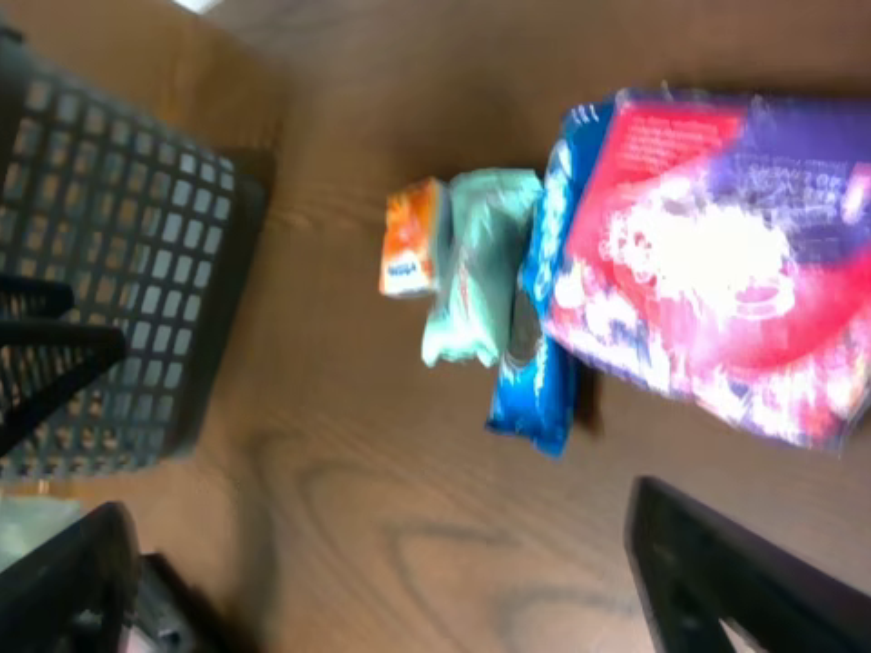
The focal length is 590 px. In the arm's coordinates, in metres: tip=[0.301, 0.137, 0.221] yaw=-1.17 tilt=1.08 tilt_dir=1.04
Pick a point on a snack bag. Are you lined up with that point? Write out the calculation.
Snack bag: pixel (733, 256)
Going straight down, the gripper lands at: (784, 543)
Error right in the picture ≈ 0.022 m (as if seen from straight overhead; perspective puts the point's pixel left of the landing spot)
Error up in the picture ≈ 0.098 m
Picture right, in the arm's axes = (cos(yaw), sin(yaw)) = (cos(-1.17), sin(-1.17)) = (0.390, -0.921)
Picture up, in the arm's axes = (-sin(yaw), cos(yaw)) = (0.921, 0.390)
Move = error right × picture right + error up × picture up = 0.022 × (0.390, -0.921) + 0.098 × (0.921, 0.390) = (0.099, 0.018) m
Target = tip + move = (0.301, 0.137) + (0.099, 0.018) = (0.400, 0.155) m
Length of the move = √(0.099² + 0.018²) = 0.101 m
Lined up (within 0.02 m)? 0.101 ≥ 0.02, so no
